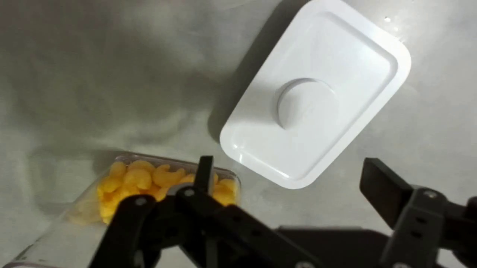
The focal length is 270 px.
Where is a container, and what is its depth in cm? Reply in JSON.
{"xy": [63, 248], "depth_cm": 20.7}
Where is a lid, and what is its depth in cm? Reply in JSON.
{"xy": [333, 72], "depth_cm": 23.2}
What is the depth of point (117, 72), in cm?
27.2
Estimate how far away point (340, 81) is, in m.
0.23
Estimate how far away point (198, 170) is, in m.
0.14
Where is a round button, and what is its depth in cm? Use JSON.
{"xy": [308, 103], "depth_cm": 24.1}
